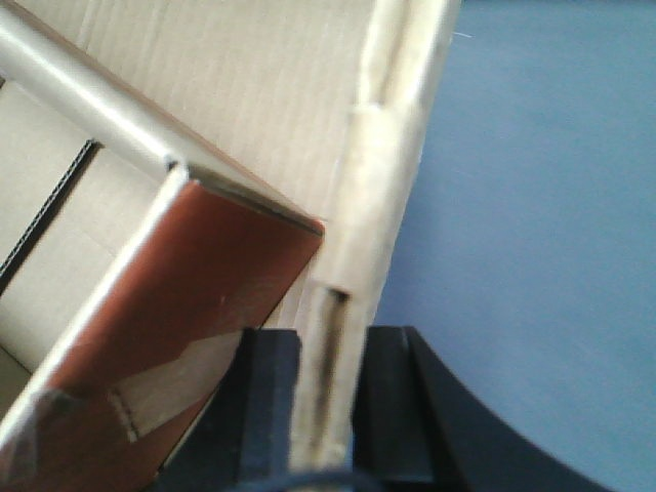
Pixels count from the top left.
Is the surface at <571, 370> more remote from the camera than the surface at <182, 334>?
Yes
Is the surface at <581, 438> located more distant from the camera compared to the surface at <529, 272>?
No
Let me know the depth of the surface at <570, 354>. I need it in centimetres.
47.9
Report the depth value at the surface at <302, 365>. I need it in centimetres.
9.3
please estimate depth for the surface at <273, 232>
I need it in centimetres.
16.0
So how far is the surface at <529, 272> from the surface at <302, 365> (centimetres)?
48.2
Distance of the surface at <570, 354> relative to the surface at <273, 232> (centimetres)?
41.8
